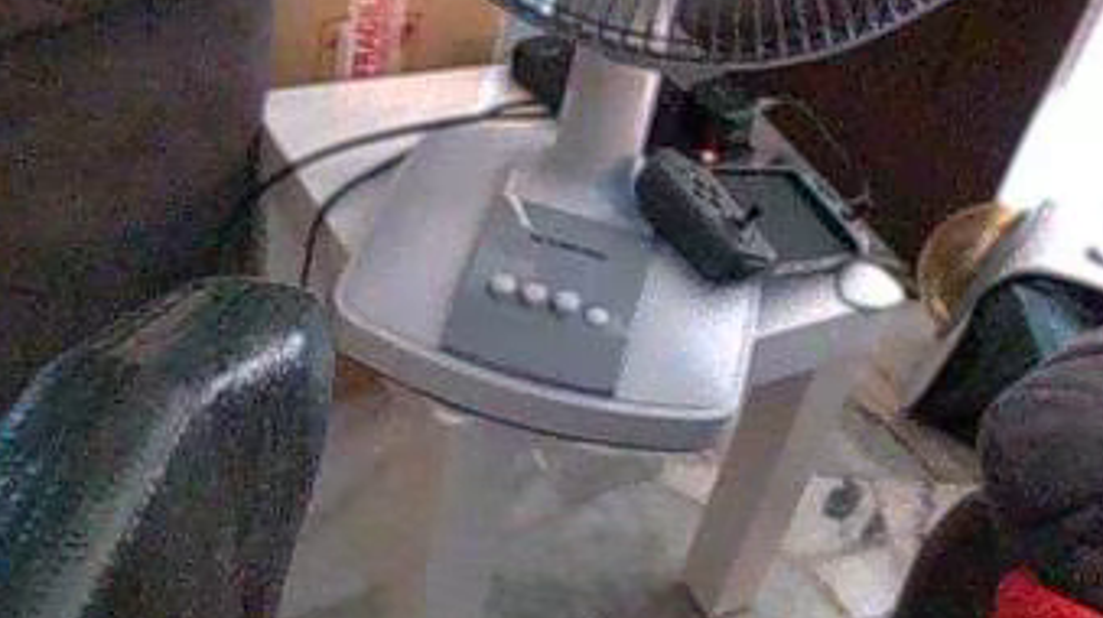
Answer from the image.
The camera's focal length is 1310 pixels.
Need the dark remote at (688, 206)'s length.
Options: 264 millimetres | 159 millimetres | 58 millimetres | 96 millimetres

96 millimetres

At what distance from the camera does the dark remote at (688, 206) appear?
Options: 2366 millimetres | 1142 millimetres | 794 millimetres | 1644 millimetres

794 millimetres

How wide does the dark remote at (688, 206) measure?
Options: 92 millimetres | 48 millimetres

48 millimetres

